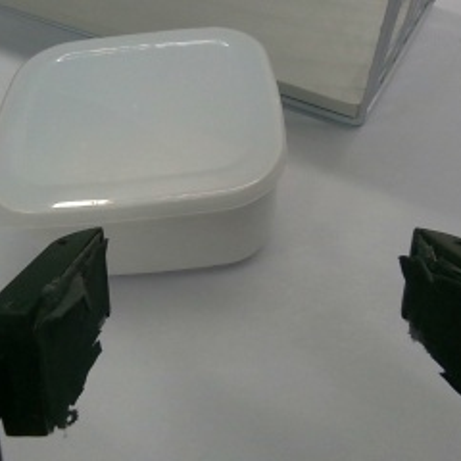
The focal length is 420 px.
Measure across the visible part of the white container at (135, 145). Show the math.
True size: about 12.1 cm
Edge pixels: (121, 36), (140, 272)
Apparent size = sqrt((140 - 121)^2 + (272 - 36)^2) = 237 px
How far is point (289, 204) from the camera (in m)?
0.229
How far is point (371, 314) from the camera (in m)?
0.191
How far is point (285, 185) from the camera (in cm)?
23.6
